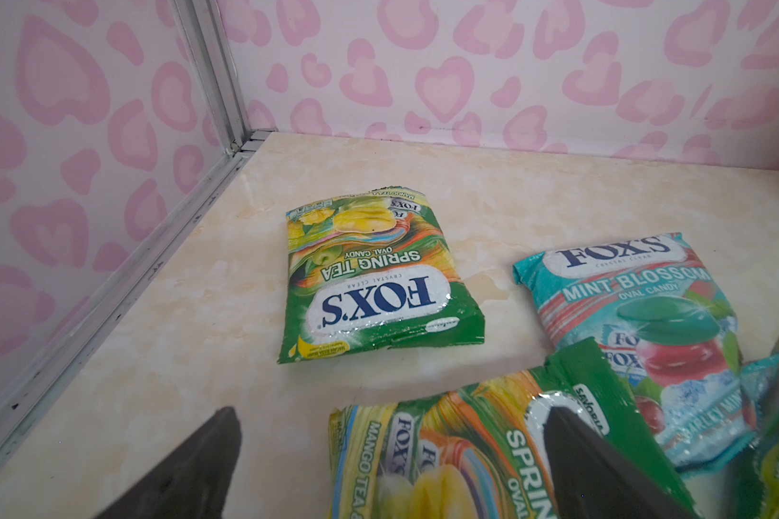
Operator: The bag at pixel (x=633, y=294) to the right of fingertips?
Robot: Yes
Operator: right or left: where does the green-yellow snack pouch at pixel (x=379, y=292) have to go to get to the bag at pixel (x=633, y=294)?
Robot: right
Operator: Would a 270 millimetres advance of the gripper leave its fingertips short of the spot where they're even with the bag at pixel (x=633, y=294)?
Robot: No
